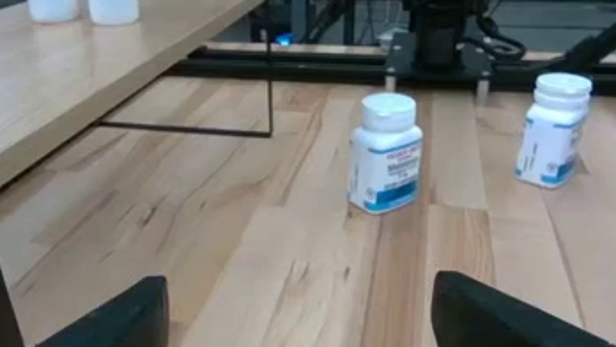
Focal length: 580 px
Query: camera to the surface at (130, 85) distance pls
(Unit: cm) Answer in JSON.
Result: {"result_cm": 29}
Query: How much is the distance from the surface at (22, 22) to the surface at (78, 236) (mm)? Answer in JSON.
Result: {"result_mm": 161}
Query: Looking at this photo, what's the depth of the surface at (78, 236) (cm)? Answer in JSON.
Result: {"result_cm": 42}
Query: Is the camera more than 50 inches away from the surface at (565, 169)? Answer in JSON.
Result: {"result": false}
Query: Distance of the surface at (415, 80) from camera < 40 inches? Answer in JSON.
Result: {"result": true}
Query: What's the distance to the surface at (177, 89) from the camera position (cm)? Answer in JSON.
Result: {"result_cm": 73}
